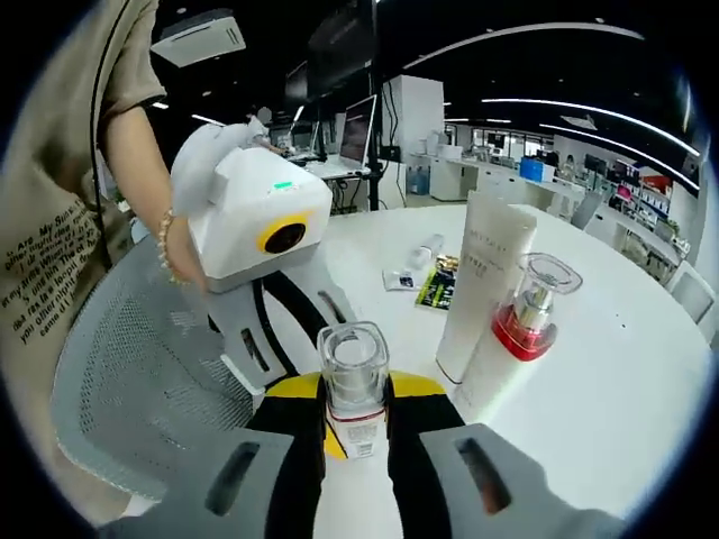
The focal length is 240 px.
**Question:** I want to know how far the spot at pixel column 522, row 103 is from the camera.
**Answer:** 3.141 metres

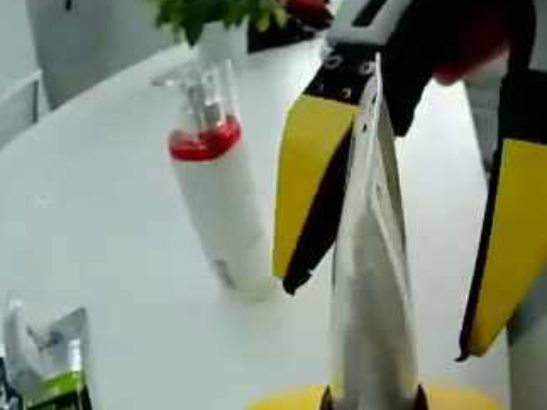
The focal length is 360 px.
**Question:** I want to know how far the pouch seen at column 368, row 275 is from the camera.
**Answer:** 0.068 metres

